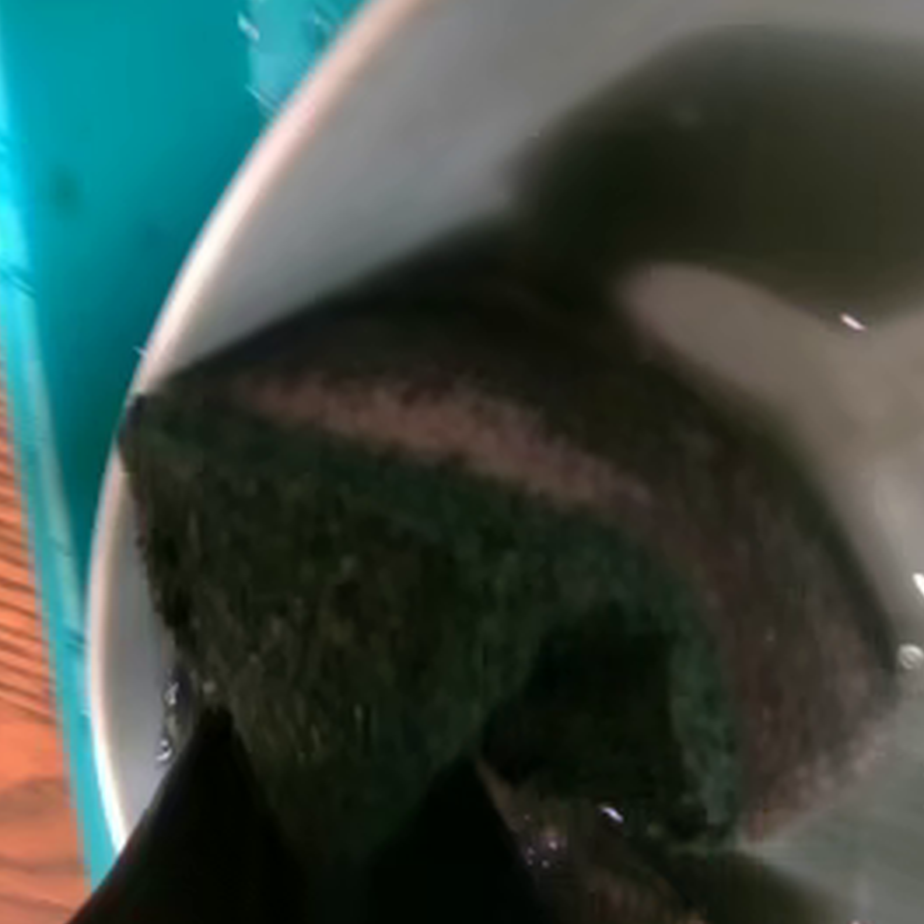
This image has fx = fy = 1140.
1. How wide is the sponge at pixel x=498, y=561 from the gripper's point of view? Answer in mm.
The width across the sponge at pixel x=498, y=561 works out to 39 mm.
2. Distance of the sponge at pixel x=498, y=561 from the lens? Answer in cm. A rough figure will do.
Relative to the camera, the sponge at pixel x=498, y=561 sits at a depth of 7 cm.
